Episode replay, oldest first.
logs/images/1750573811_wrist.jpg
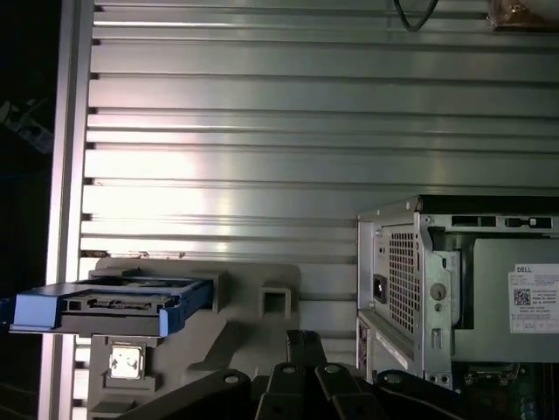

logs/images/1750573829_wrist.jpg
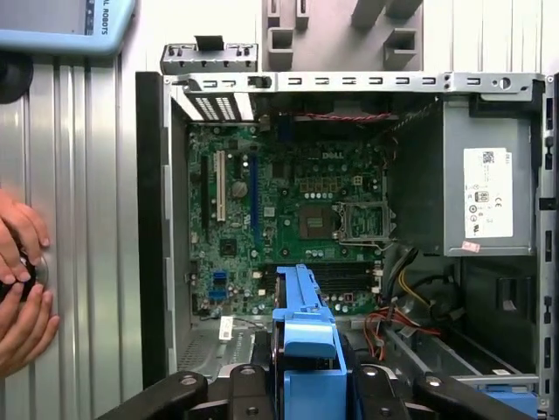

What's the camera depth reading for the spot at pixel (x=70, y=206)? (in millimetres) 446 mm
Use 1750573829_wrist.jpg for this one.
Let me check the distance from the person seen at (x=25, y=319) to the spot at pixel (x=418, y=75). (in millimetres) 502 mm
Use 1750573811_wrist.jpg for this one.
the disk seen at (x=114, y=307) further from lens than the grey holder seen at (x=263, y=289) nope
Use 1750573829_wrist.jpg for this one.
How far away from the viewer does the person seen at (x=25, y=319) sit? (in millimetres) 413 mm
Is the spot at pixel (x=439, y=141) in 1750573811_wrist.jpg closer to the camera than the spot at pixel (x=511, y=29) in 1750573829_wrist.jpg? yep
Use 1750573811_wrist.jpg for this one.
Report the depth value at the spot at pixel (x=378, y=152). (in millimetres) 379 mm
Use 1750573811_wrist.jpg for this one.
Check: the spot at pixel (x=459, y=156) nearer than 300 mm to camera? nope
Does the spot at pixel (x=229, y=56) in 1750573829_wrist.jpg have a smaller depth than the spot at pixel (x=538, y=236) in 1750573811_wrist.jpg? nope
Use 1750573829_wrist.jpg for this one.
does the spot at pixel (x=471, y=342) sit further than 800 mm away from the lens nope
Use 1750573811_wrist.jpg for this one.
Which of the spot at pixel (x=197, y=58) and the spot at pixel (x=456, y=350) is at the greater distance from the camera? the spot at pixel (x=197, y=58)
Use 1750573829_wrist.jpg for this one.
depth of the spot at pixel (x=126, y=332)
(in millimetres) 452 mm
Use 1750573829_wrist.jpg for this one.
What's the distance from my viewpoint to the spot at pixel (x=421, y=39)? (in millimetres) 452 mm
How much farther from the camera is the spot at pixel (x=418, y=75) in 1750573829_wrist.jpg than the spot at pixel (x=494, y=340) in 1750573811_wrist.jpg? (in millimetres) 68 mm
